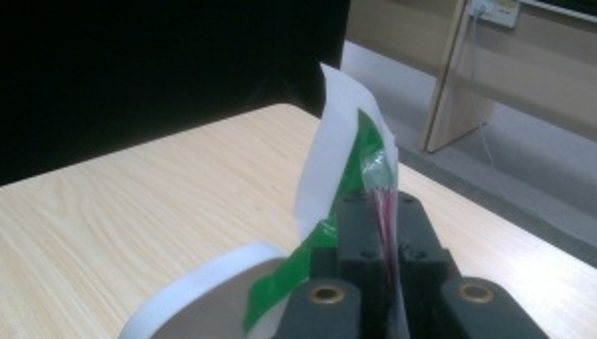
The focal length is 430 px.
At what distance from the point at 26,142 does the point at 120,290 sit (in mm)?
679

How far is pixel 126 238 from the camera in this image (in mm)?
410

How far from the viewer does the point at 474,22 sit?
158.3 cm

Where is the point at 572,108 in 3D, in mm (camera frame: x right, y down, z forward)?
(923, -206, 1395)

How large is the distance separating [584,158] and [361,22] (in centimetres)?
124.3

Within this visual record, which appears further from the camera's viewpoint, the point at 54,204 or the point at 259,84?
the point at 259,84

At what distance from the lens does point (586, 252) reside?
1.415m

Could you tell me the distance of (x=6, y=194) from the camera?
451 mm

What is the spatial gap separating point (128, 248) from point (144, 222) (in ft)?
0.118

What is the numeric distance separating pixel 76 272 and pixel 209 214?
0.128 metres

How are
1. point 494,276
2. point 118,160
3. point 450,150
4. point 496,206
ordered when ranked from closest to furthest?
point 494,276 < point 118,160 < point 496,206 < point 450,150

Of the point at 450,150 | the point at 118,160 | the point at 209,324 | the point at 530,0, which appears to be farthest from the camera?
the point at 450,150

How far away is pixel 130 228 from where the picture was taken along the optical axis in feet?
1.381

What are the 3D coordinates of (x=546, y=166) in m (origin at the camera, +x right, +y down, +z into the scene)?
(1.124, -0.015, 1.875)

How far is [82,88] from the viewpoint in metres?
0.934

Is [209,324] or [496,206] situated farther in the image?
[496,206]

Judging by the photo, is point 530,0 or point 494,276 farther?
point 530,0

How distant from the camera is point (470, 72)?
65.47 inches

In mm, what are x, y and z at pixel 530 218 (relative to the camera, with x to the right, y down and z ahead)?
(874, 183, 1553)

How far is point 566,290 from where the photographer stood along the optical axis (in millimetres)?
386

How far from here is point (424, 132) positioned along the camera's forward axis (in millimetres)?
1817

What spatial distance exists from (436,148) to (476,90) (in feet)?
1.054

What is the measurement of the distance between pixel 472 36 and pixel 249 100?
90.2cm
